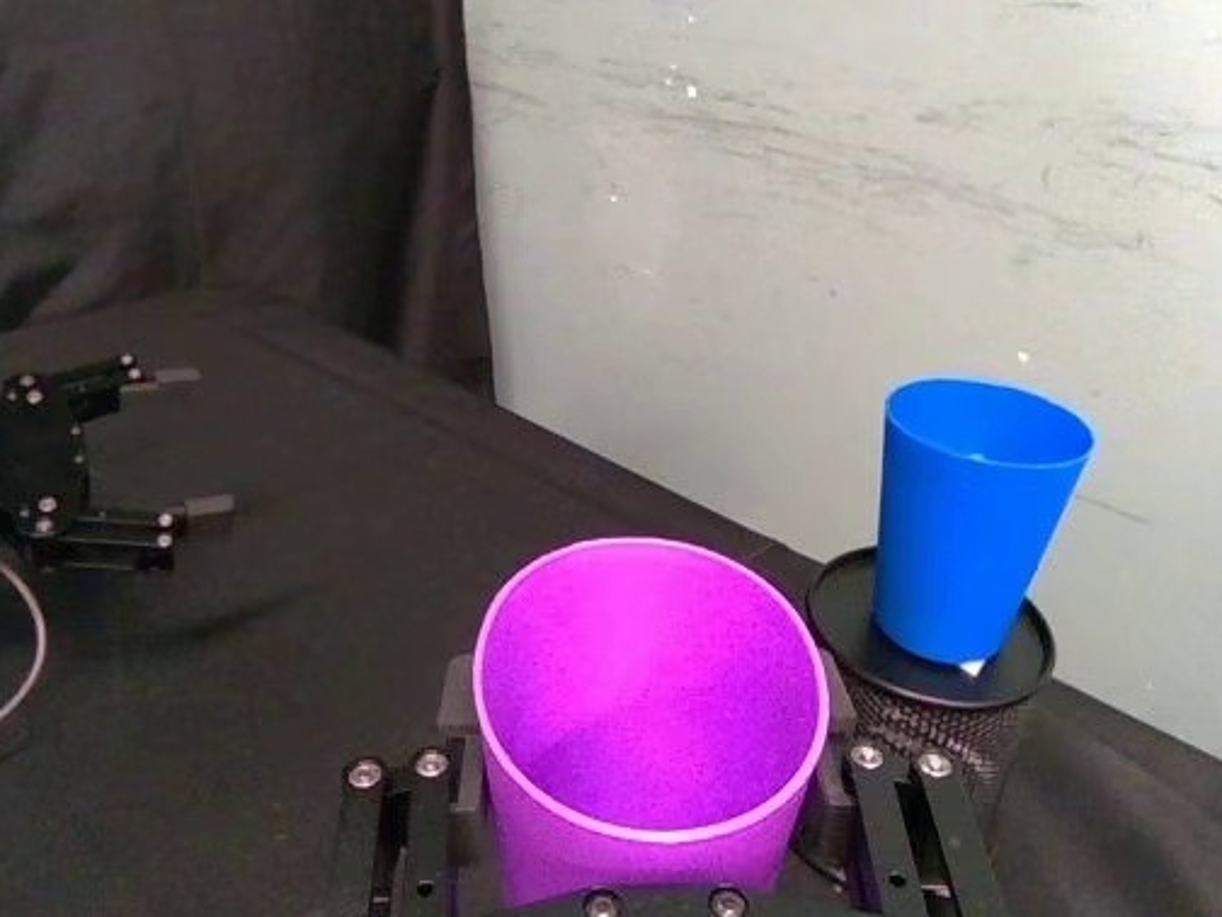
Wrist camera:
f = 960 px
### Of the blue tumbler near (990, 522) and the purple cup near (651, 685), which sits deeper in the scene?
The blue tumbler

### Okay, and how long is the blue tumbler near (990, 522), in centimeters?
9.4 cm

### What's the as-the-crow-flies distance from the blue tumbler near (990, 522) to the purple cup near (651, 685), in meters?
0.163 m

